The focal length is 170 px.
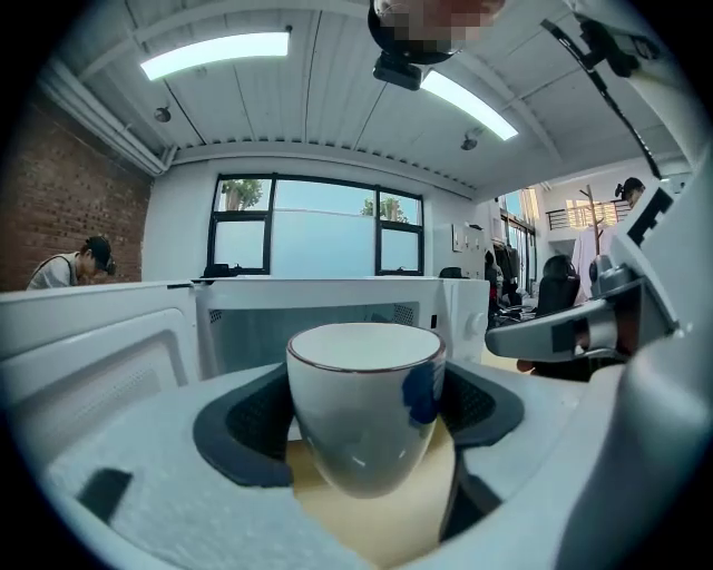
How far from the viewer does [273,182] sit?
2.258 meters

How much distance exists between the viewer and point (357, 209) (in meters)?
2.606

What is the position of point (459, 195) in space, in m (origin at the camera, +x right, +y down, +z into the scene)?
(1.899, -1.676, 2.705)

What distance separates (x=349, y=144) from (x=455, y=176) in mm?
1834

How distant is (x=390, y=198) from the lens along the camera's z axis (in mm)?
2722

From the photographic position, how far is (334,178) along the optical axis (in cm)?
247.6

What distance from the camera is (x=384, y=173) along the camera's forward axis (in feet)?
7.880

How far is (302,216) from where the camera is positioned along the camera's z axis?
241.4cm

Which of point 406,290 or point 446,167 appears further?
point 446,167

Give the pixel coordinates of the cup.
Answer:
(364, 406)

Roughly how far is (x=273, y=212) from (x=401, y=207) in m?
2.131

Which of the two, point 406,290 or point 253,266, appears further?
point 253,266

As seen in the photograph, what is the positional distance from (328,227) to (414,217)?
5.140 feet

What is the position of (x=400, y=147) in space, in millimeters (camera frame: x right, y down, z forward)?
(584, -1939, 1975)

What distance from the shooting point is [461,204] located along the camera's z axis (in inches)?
108.06

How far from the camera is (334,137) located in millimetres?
1882

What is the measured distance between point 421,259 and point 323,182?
2.143 metres
